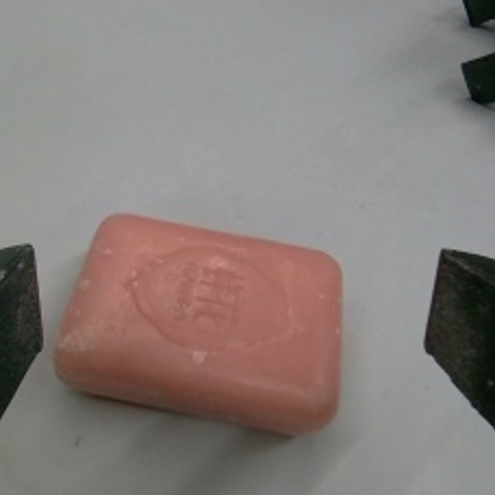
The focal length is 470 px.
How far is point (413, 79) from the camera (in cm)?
24.7
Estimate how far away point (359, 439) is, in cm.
14.0
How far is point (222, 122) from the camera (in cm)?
21.6
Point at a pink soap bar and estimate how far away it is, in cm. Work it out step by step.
Pixel: (200, 331)
Edge pixels: (74, 295), (340, 350)
Size in pixels = √((340 − 74)² + (350 − 295)²) = 272 px
Actual size ≈ 7.4 cm
Depth = focal length × actual size ÷ size in pixels = 470 × 7.4 ÷ 272 = 12.8 cm
